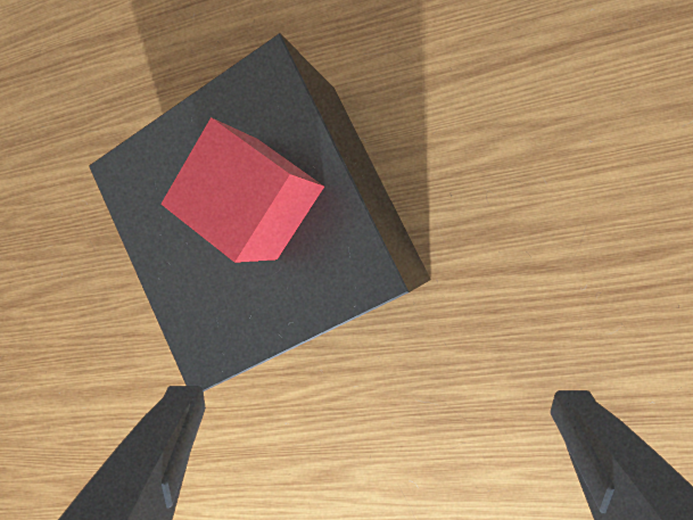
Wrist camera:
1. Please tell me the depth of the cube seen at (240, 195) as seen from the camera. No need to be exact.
Roughly 19 cm
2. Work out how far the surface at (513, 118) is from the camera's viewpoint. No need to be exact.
Roughly 28 cm
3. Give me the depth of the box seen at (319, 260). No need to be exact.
Roughly 23 cm
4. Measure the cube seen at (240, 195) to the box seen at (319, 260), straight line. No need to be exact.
Roughly 5 cm
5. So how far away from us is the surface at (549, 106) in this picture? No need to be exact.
Roughly 28 cm
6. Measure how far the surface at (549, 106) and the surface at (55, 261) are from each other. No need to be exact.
Roughly 35 cm
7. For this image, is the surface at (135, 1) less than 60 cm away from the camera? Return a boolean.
True
